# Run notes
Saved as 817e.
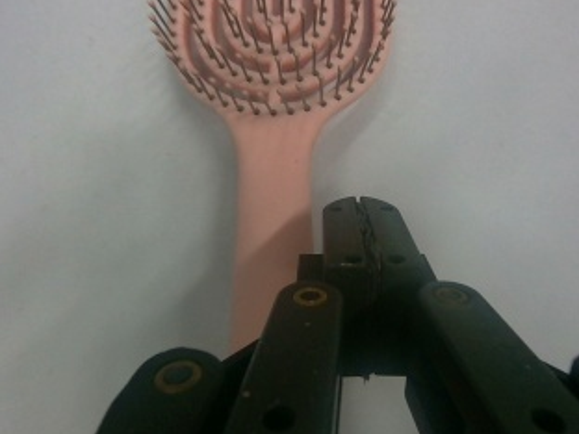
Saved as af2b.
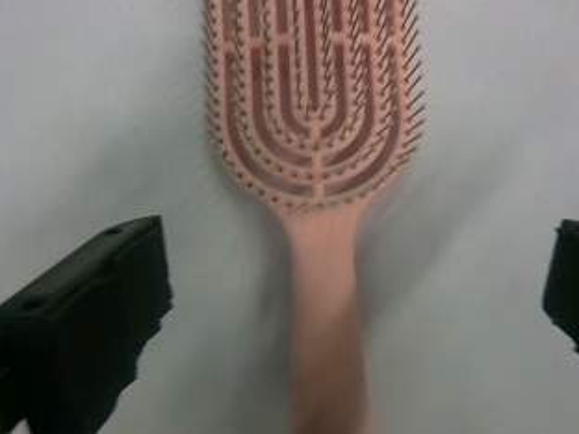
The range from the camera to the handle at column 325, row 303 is 0.127 m.
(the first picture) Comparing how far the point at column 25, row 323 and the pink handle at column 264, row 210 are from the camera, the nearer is the pink handle at column 264, row 210.
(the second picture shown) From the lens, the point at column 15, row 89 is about 0.154 m away.
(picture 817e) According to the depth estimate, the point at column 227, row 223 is 0.139 m from the camera.
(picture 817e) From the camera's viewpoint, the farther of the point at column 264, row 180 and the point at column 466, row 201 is the point at column 466, row 201.
